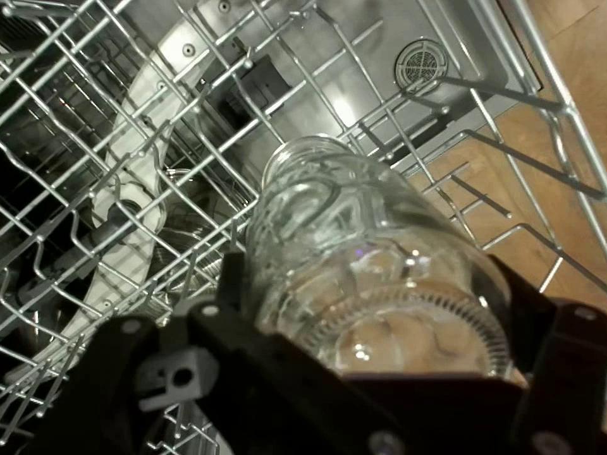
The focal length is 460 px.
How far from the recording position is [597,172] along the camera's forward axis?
223mm

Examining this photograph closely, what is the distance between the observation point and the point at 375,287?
0.13 metres

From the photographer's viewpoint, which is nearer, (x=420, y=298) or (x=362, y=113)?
(x=420, y=298)

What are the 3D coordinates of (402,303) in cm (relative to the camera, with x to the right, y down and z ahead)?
(2.7, 2.1, 12.8)

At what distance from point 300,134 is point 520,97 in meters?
0.55

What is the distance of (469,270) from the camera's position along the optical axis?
5.31 inches

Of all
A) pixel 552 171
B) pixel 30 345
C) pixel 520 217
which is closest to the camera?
pixel 552 171

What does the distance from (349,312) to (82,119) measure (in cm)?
74.7

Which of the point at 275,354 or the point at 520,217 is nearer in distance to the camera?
the point at 275,354

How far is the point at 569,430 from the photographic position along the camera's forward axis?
0.07 meters

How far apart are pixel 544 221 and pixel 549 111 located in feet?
0.51

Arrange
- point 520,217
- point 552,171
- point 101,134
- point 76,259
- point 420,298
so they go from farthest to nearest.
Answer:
1. point 520,217
2. point 101,134
3. point 76,259
4. point 552,171
5. point 420,298

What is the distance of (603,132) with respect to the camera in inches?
39.68

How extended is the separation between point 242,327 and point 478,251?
0.240 feet

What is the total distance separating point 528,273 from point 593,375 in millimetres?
1152

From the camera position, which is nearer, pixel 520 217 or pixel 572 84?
pixel 572 84

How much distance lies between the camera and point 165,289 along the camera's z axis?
400 mm

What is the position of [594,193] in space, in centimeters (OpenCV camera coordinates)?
(14.2, -1.7, 23.6)

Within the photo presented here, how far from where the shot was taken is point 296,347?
0.10 metres

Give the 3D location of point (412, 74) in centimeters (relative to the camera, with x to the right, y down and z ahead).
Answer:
(16.8, -23.8, 73.3)

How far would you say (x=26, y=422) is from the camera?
436 millimetres

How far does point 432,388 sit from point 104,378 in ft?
0.22

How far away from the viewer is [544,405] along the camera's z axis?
8.1 cm
